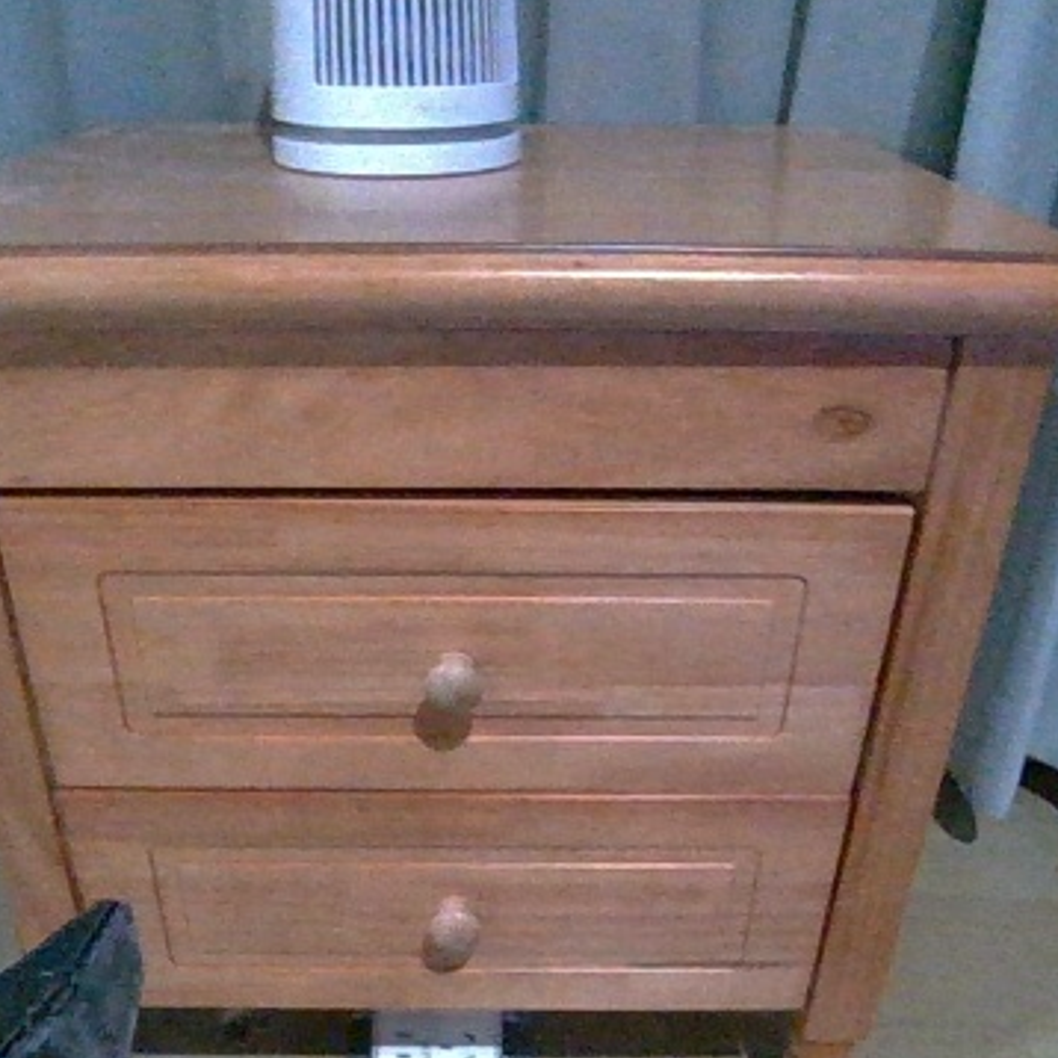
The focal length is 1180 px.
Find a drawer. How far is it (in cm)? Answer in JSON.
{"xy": [444, 645], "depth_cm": 49.0}
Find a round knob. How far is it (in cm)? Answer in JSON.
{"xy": [450, 941], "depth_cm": 57.6}
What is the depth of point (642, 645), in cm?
49.1
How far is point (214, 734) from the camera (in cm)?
51.6
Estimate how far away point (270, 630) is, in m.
0.487
